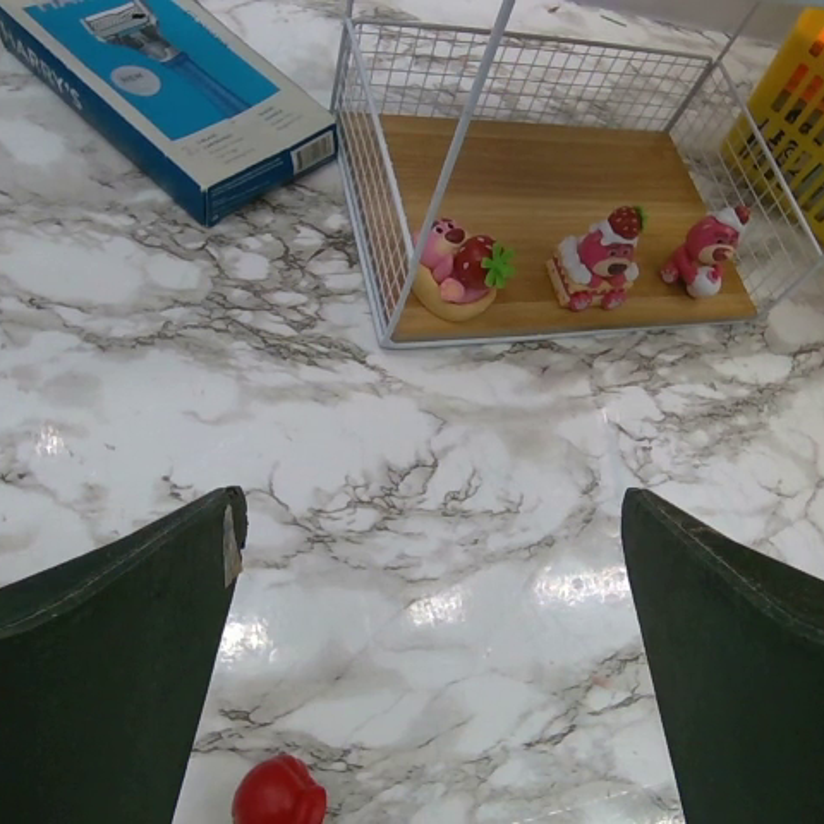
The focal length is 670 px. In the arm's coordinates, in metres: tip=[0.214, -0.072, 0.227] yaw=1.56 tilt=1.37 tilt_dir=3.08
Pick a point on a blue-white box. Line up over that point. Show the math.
Blue-white box: at (155, 72)
Going straight down, the gripper lands at: (325, 656)
Gap right in the picture: about -0.146 m
Gap up in the picture: about 0.342 m
Picture right, in the arm's axes = (cos(yaw), sin(yaw)) = (cos(1.56), sin(1.56)) = (0.011, 1.000)
Picture up, in the arm's axes = (-sin(yaw), cos(yaw)) = (-1.000, 0.011)
Move = gap right * picture right + gap up * picture up = -0.146 * (0.011, 1.000) + 0.342 * (-1.000, 0.011) = (-0.344, -0.142) m
Goal = tip + move = (0.214, -0.072) + (-0.344, -0.142) = (-0.130, -0.214) m
Distance to move = sqrt((-0.344)^2 + (-0.142)^2) = 0.372 m
Lined up to begin with (within 0.02 m)? 0.372 >= 0.02, so no
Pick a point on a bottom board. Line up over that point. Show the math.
Bottom board: at (533, 184)
Going straight down, the gripper lands at: (325, 656)
Gap right in the picture: about 0.119 m
Gap up in the picture: about 0.341 m
Picture right, in the arm's axes = (cos(yaw), sin(yaw)) = (cos(1.56), sin(1.56)) = (0.011, 1.000)
Picture up, in the arm's axes = (-sin(yaw), cos(yaw)) = (-1.000, 0.011)
Move = gap right * picture right + gap up * picture up = 0.119 * (0.011, 1.000) + 0.341 * (-1.000, 0.011) = (-0.340, 0.123) m
Goal = tip + move = (0.214, -0.072) + (-0.340, 0.123) = (-0.126, 0.051) m
Distance to move = sqrt((-0.340)^2 + 0.123^2) = 0.362 m
Lined up to begin with (within 0.02 m)? 0.362 >= 0.02, so no
